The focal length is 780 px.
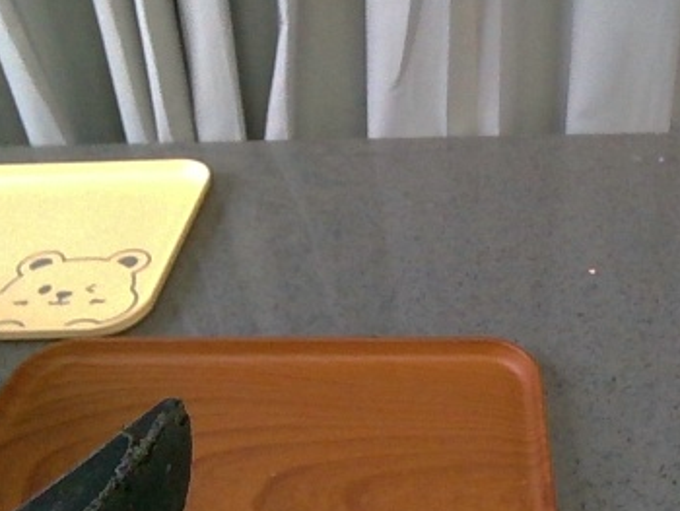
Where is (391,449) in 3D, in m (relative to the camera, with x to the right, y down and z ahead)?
(0.028, 0.101, 0.404)

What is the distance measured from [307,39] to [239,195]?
0.506 feet

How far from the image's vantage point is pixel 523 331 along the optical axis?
0.47m

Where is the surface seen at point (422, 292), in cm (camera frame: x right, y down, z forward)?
(5.6, 2.5, 51.8)

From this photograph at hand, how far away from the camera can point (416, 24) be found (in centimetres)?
64.0

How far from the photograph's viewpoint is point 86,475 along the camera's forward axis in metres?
0.09

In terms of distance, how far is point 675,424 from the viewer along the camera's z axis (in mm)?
398

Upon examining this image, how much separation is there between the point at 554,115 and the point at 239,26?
294 millimetres

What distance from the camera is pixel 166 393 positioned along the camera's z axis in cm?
46.1

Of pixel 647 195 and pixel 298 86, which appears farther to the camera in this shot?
pixel 298 86

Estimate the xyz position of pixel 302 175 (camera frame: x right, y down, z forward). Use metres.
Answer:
(-0.030, -0.068, 0.668)

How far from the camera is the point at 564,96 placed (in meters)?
0.69

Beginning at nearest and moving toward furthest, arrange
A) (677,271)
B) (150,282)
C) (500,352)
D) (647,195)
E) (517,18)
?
(500,352) < (677,271) < (150,282) < (647,195) < (517,18)

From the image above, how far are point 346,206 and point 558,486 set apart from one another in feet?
1.01

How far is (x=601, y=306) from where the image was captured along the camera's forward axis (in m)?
0.49

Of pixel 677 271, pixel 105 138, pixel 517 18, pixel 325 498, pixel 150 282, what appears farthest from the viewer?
pixel 105 138

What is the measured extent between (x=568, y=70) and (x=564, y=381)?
347mm

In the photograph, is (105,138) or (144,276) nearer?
(144,276)

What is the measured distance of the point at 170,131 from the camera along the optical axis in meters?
0.74

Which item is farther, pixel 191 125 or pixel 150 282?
pixel 191 125

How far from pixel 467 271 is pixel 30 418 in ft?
0.92

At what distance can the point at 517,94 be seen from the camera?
69.0 centimetres

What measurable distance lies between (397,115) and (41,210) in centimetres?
30.4
